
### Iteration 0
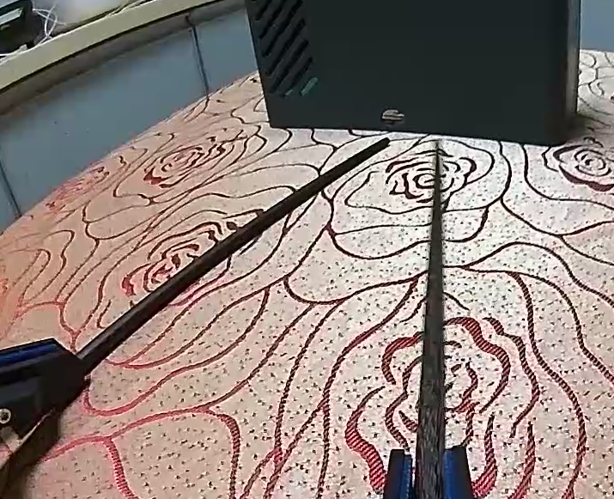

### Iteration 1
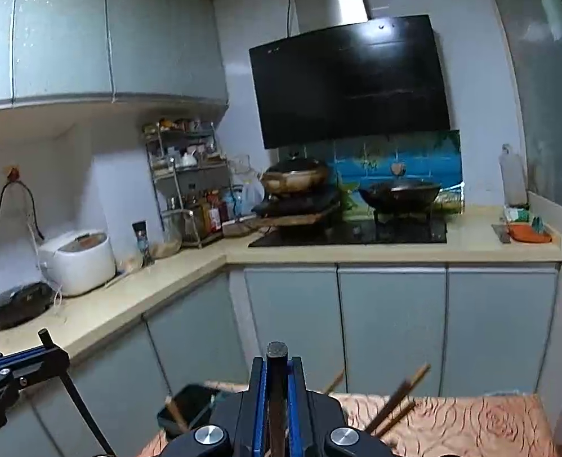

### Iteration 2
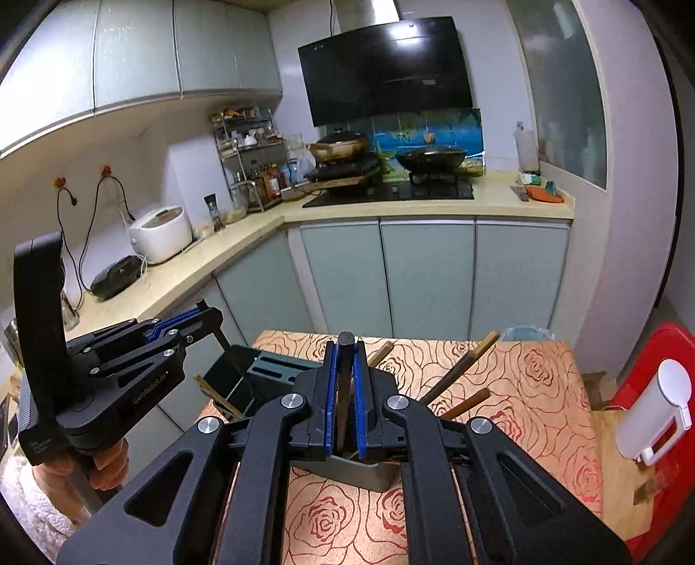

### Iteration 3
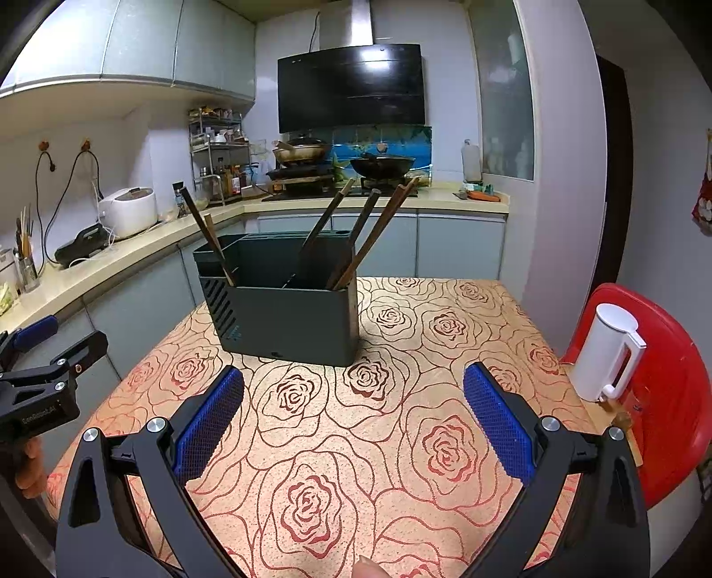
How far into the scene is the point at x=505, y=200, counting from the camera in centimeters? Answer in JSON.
{"estimate_cm": 97.9}
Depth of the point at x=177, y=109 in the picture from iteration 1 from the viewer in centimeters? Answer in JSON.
{"estimate_cm": 152.1}
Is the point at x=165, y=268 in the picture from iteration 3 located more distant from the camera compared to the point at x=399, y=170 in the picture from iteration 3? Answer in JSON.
{"estimate": false}
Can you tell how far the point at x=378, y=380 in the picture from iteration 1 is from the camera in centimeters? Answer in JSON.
{"estimate_cm": 116.2}
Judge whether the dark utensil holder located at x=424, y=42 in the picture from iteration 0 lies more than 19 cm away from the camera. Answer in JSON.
{"estimate": true}
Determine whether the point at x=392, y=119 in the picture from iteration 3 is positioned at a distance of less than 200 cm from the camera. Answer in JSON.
{"estimate": true}
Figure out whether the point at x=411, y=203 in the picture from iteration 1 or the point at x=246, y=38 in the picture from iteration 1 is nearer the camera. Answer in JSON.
{"estimate": "point at x=411, y=203 in the picture from iteration 1"}
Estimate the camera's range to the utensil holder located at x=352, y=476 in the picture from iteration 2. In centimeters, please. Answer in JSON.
{"estimate_cm": 23.8}
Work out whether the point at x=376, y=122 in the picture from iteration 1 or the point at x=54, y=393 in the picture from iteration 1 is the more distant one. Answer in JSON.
{"estimate": "point at x=376, y=122 in the picture from iteration 1"}
